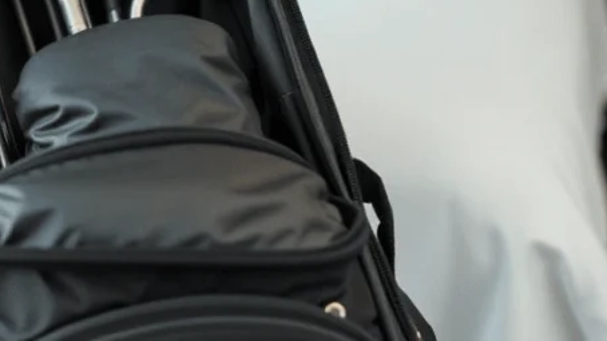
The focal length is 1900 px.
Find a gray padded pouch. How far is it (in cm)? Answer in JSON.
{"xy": [134, 82], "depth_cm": 140.7}
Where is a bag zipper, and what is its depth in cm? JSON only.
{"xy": [286, 3], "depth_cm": 156.3}
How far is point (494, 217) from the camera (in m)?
1.855
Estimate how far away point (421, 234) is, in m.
1.887
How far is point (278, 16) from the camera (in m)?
1.549
